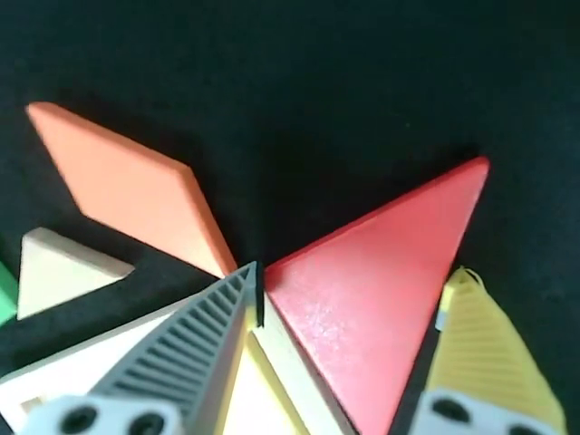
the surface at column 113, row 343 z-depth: 14.0 cm
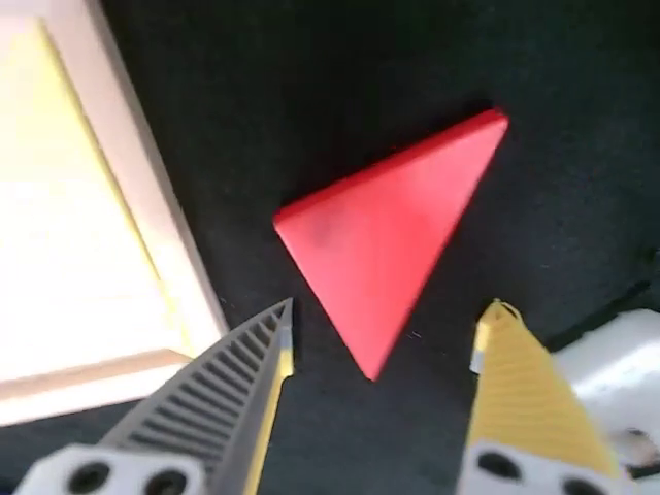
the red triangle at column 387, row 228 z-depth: 13.8 cm
